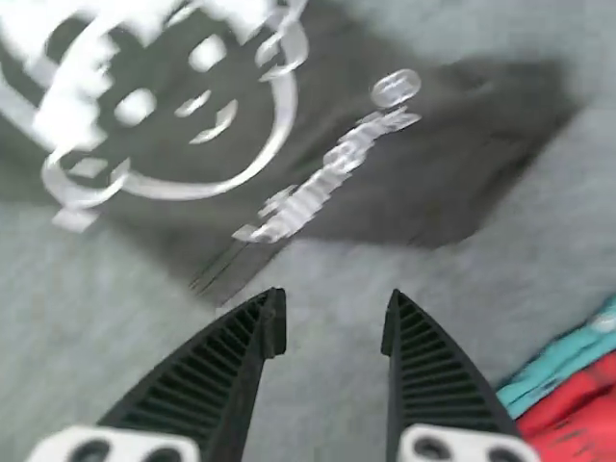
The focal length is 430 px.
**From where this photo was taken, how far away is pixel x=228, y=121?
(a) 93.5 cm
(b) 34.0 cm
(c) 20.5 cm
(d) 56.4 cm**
c

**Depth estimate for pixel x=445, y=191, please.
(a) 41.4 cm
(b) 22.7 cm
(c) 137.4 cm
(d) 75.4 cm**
b

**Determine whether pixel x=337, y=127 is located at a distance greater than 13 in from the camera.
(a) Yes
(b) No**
b

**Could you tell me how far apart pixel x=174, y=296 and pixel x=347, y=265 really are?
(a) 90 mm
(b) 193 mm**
a

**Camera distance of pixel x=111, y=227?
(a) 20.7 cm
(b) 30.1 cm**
a

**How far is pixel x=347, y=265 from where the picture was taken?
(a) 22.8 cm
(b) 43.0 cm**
a

